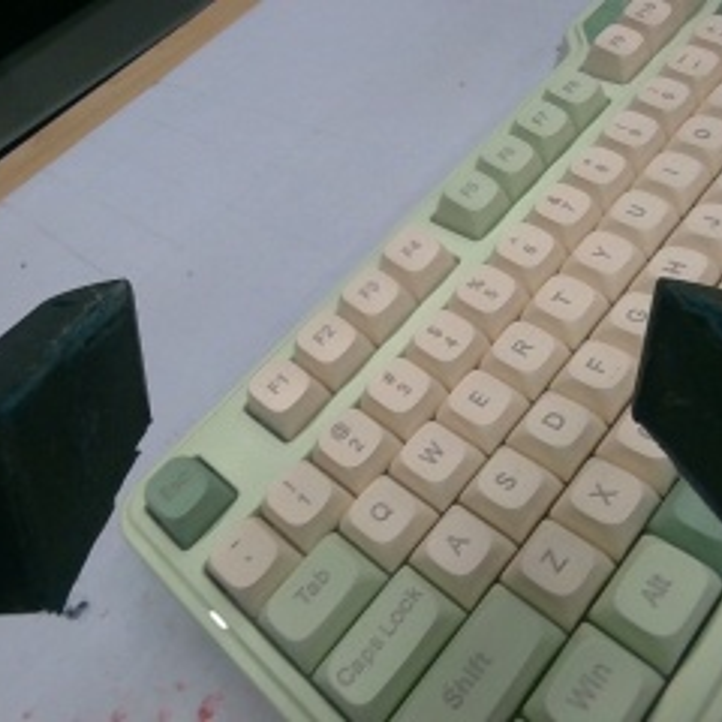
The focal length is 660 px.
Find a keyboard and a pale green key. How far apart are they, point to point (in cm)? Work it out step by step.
Keyboard: pixel (431, 536), depth ≈ 14.8 cm
Pale green key: pixel (311, 609), depth ≈ 14.4 cm
Difference across the image ≈ 3.1 cm
Depth difference = 14.8 - 14.4 = 0.4 cm
Straight-line distance = √(difference across the image² + depth difference²) = √(3.1² + 0.4²) = 3.1 cm
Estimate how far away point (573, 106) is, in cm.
21.5
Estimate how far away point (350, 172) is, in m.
0.293
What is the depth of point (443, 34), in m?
0.342
